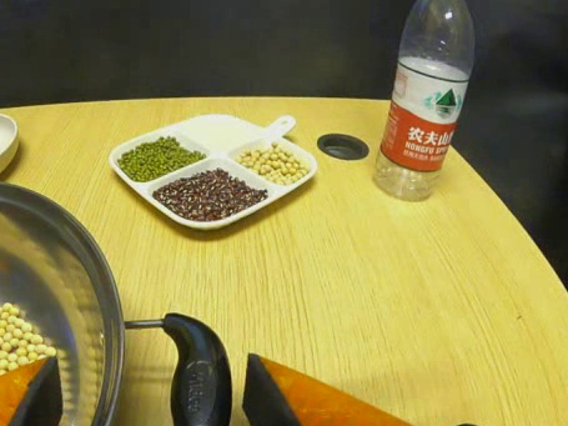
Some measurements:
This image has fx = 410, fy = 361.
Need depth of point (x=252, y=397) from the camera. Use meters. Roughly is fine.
Its depth is about 0.14 meters.
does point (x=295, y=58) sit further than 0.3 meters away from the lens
yes
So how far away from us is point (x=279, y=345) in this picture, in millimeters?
About 230 millimeters.
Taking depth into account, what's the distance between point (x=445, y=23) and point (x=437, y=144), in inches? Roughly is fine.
Approximately 5 inches.
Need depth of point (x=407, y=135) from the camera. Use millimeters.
The camera is 337 millimeters from point (x=407, y=135).
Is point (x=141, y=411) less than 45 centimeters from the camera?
yes
